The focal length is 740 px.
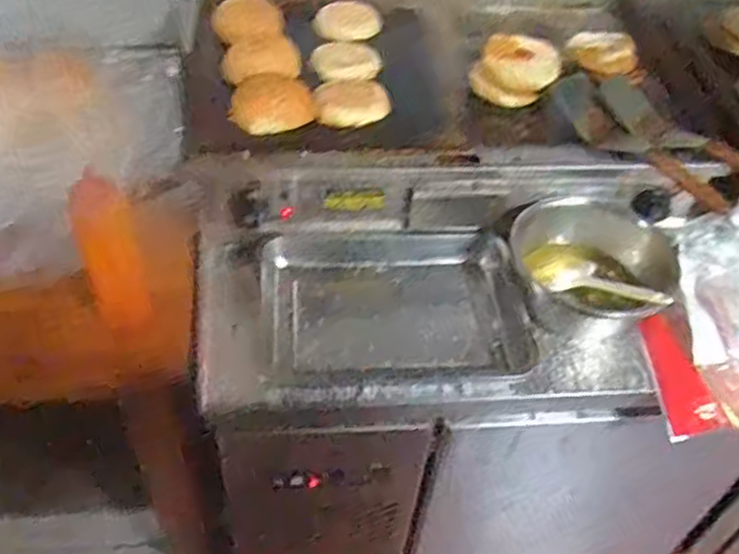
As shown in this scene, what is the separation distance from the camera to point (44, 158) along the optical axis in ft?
3.659

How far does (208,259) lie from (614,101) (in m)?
0.608

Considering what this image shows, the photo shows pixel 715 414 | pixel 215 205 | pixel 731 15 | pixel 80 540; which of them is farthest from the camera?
pixel 80 540

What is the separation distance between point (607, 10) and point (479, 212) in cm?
60.6

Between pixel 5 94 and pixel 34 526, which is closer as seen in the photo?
pixel 5 94

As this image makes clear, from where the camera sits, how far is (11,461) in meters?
1.604

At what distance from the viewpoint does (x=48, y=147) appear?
113.6cm

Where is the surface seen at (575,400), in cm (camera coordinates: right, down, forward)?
(26.0, 15.6, 94.3)

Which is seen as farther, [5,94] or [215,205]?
[5,94]

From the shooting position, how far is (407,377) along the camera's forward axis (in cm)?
93.3

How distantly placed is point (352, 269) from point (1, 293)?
49.7 centimetres

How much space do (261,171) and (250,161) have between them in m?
0.020

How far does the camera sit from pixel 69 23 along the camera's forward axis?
1362 mm

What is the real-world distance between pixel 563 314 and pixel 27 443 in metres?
1.238

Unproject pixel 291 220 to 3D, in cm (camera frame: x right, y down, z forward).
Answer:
(-10.7, -7.7, 101.5)

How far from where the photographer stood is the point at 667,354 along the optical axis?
961 millimetres

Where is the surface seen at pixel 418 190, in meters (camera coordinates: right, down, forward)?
(0.066, -0.117, 0.998)

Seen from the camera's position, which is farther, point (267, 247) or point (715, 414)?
point (267, 247)

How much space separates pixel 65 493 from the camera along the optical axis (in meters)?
1.630

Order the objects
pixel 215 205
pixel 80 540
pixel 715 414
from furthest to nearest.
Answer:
pixel 80 540 > pixel 215 205 > pixel 715 414

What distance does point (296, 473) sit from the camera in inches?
44.35

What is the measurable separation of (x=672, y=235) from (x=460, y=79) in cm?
36.4

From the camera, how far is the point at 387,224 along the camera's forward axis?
1.019 meters
